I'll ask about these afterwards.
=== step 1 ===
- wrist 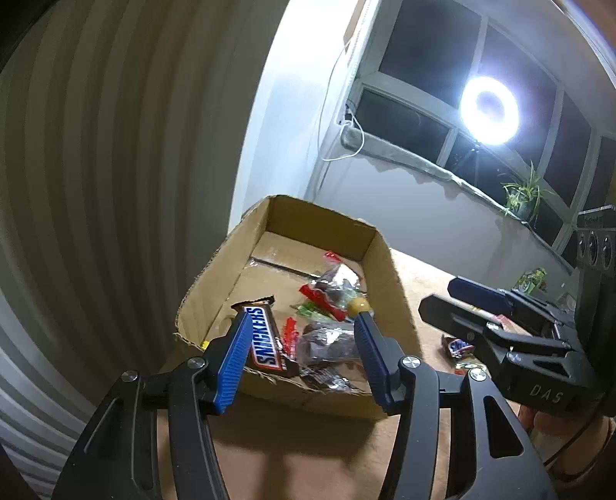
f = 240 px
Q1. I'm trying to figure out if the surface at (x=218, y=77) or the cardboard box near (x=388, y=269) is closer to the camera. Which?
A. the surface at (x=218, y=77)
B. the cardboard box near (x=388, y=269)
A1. A

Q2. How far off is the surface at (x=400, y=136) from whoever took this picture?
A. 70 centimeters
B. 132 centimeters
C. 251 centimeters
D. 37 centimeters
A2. B

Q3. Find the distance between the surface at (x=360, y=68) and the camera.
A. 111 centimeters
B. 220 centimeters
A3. A

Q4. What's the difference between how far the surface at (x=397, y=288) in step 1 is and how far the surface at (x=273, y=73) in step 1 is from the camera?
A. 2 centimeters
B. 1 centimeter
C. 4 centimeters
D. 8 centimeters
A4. D

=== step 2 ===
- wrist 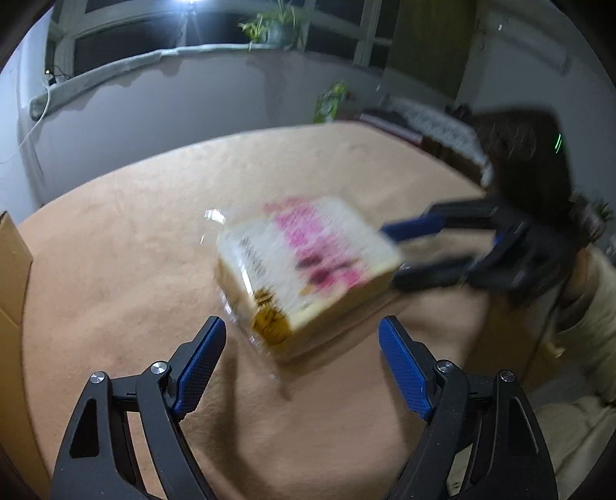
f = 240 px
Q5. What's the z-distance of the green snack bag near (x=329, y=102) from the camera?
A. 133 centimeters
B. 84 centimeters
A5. B

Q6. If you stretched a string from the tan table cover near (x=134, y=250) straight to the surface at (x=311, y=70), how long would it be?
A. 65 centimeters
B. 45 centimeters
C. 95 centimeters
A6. C

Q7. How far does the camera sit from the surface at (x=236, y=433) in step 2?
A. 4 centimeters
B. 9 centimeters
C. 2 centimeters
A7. B

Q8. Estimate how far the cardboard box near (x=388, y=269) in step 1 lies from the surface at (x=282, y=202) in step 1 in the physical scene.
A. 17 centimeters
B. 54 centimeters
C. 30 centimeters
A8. A

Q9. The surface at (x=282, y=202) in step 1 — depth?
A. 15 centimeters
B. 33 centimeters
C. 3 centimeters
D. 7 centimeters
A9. B

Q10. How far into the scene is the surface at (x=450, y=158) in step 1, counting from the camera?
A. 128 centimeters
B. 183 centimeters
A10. A

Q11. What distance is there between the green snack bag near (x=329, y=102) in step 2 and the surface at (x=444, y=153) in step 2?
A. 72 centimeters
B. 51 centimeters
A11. A

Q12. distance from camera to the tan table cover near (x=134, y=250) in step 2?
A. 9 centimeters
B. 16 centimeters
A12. B

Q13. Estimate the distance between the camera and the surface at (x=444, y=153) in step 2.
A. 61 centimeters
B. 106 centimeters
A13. B

